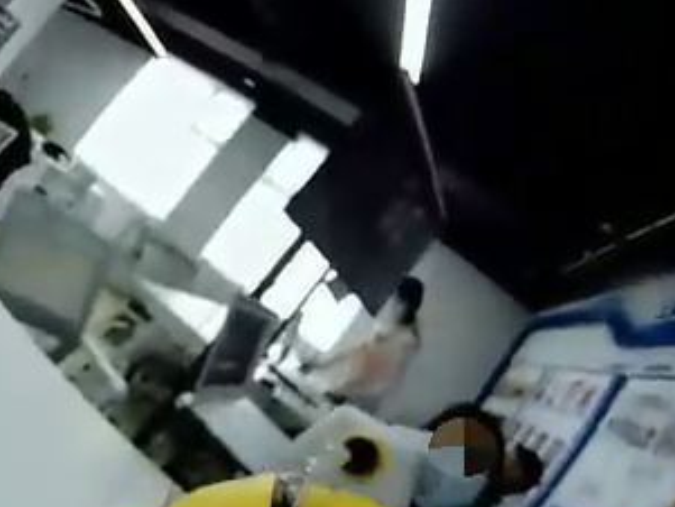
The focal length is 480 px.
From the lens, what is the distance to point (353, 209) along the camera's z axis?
3.030 ft

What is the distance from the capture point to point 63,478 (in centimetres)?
52.7

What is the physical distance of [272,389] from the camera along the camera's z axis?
1761 millimetres

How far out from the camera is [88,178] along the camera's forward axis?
13.207 ft

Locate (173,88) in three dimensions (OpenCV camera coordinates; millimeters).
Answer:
(-1849, -1912, 5009)

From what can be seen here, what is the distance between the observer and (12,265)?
121.4cm

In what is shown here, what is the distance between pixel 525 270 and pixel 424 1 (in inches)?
123.20

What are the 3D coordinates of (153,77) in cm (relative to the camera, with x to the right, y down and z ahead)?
(-212.2, -209.1, 502.3)

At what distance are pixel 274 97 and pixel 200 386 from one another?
4.24 metres

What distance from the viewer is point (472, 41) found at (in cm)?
249.3

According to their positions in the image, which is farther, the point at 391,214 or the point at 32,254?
the point at 32,254

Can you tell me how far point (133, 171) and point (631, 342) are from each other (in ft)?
15.85

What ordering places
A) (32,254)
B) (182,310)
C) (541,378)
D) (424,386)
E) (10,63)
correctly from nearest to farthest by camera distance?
(32,254) < (182,310) < (541,378) < (424,386) < (10,63)

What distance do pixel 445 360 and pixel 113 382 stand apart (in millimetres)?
3482

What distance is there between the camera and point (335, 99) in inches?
158.11

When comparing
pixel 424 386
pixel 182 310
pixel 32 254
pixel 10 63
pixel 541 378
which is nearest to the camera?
pixel 32 254

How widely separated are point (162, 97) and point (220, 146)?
3.249 ft

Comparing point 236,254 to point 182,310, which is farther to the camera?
point 236,254

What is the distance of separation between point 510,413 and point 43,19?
6613mm

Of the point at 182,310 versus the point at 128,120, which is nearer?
the point at 182,310

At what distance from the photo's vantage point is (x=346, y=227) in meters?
0.94

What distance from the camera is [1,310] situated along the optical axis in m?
0.80

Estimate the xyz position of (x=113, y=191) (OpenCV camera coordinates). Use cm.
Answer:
(-234.1, -65.8, 457.4)
